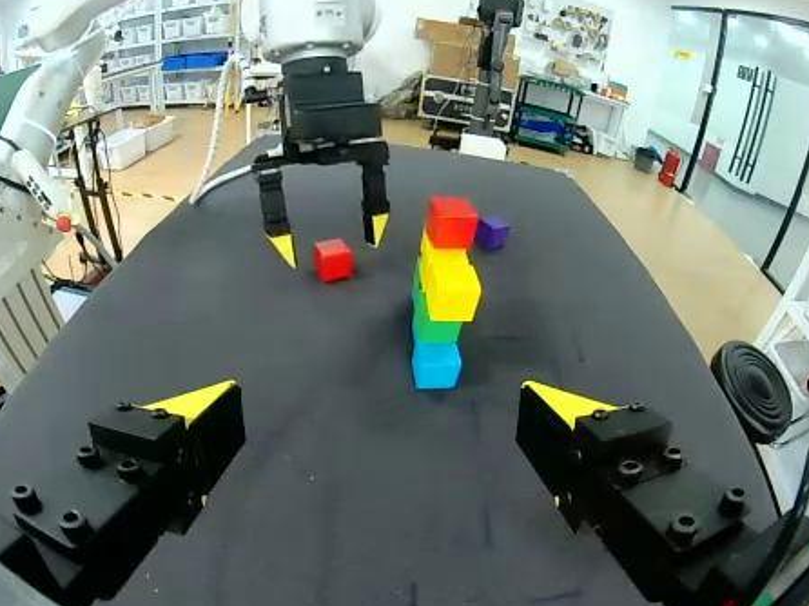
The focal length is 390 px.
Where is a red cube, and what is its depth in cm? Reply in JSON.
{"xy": [452, 216], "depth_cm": 27.3}
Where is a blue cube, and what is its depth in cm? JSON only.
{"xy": [438, 365], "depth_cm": 27.2}
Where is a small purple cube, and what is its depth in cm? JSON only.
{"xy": [494, 231], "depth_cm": 46.0}
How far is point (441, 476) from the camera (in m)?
0.220
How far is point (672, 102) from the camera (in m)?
3.706
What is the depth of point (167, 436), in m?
0.060
